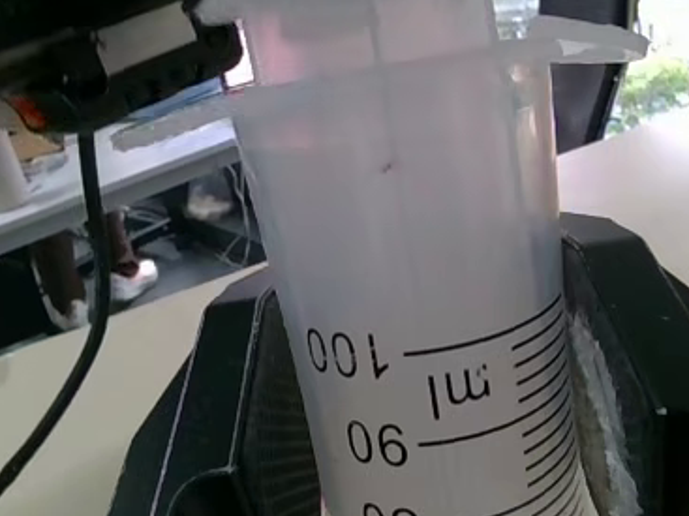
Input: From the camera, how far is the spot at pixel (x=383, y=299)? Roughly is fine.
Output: 3 inches
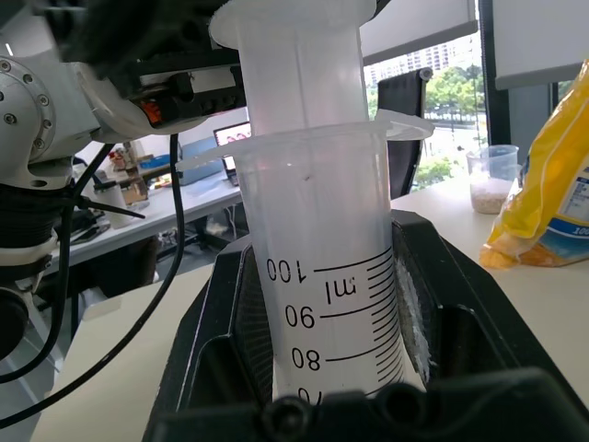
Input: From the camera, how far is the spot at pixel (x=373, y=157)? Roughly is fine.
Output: 3 inches
